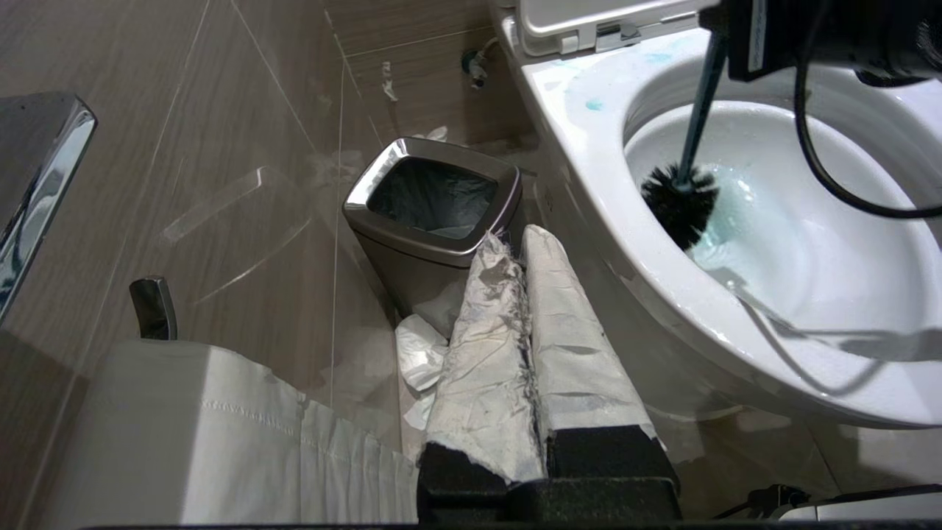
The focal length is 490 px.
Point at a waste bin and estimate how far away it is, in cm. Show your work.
Pixel: (433, 196)
Edge pixels: (384, 283), (481, 154)
Size in the image = sqrt((481 - 384)**2 + (283 - 154)**2) = 161 px
Physical size ~ 23.5 cm
Distance from the camera = focal length * physical size / size in the image = 490 * 23.5 / 161 = 71.5 cm
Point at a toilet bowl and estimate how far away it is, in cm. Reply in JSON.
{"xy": [842, 315], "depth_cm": 48.2}
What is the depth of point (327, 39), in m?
0.859
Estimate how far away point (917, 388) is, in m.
0.331
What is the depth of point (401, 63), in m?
0.967
